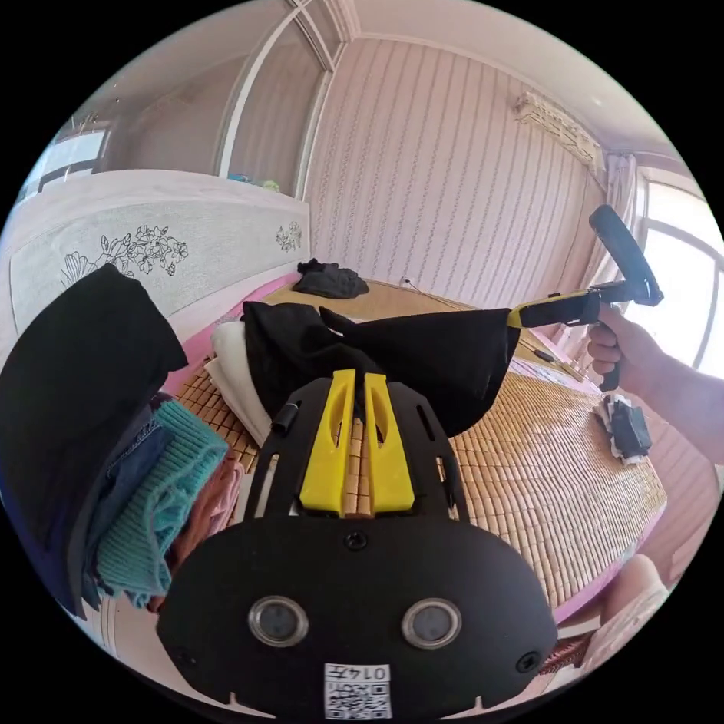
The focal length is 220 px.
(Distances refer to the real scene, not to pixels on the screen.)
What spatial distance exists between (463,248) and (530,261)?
0.728 m

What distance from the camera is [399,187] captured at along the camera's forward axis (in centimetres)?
143.6

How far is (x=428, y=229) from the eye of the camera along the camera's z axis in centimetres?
158.3

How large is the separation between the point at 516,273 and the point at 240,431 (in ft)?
7.709

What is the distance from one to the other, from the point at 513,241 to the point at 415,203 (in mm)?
960

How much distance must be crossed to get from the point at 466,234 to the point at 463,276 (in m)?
0.384

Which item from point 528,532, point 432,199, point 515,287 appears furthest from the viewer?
point 515,287

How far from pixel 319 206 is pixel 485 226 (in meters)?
1.443

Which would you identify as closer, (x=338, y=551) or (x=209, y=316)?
(x=338, y=551)

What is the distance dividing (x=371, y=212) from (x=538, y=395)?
1.750 meters

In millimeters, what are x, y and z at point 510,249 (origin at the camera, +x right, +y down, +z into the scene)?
(1361, -1054, 1555)

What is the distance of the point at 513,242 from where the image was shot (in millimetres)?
1519

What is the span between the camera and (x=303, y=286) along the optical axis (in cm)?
118.8

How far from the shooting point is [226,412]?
1.309 ft

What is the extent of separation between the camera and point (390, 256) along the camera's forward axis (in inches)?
68.23

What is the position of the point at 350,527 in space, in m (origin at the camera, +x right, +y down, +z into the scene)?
(-0.003, 0.044, 0.047)

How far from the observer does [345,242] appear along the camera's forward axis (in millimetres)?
1701

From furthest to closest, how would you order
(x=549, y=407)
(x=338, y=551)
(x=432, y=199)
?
(x=432, y=199) > (x=549, y=407) > (x=338, y=551)

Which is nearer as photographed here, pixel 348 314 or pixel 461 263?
pixel 348 314

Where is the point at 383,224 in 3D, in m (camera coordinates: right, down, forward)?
(0.174, -1.151, 1.605)

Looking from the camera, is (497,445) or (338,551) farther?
(497,445)

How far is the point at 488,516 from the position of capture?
12.76 inches

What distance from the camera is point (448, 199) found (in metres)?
1.435
